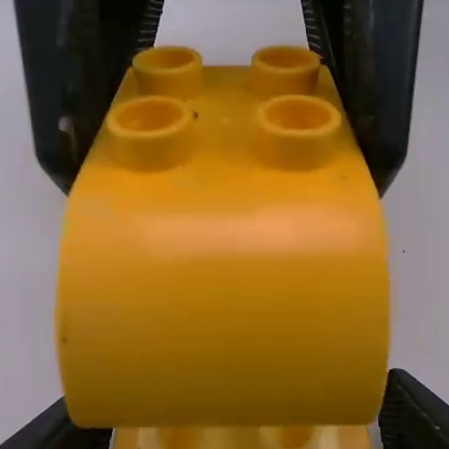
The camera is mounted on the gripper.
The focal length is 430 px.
depth to the curved yellow block: 4.2 cm
the curved yellow block width (real): 3.2 cm
